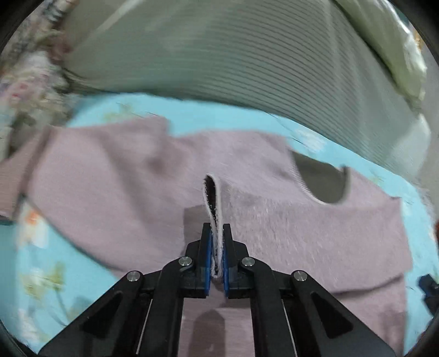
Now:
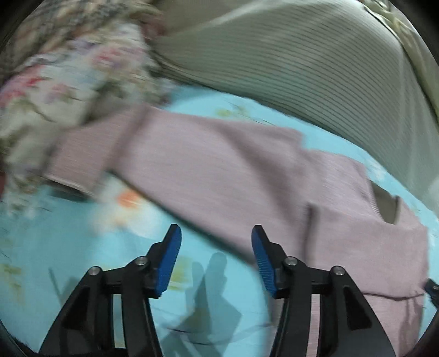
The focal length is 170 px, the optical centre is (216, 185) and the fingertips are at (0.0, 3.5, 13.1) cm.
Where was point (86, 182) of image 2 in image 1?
[7, 208]
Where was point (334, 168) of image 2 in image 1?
[230, 148]
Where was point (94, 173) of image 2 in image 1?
[11, 200]
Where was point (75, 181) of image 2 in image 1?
[1, 209]
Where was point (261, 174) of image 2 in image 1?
[121, 174]
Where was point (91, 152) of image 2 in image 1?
[9, 182]
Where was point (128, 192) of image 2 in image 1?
[32, 212]
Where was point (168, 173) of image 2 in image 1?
[51, 190]
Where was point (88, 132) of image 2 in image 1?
[8, 165]
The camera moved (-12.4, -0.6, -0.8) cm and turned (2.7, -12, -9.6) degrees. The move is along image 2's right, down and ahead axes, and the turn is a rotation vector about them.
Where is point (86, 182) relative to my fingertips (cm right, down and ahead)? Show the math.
In image 1: (7, 208)
Lens distortion: too large to triangulate
Depth ≈ 15.3 cm
Right of the camera ≈ -15.1 cm
Down from the camera ≈ -0.3 cm
Offset = (right, down, depth) − fingertips = (-15.1, -0.3, 15.3) − (0.0, 3.5, 13.1) = (-15.1, -3.8, 2.2) cm
Is that point where the fingertips would close? no
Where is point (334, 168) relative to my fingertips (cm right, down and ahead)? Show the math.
In image 1: (230, 148)
Lens distortion: too large to triangulate
Depth ≈ 22.7 cm
Right of the camera ≈ 19.2 cm
Down from the camera ≈ -2.7 cm
Offset = (right, down, depth) − fingertips = (19.2, -2.7, 22.7) − (0.0, 3.5, 13.1) = (19.2, -6.2, 9.6) cm
Is that point where the fingertips would close? no
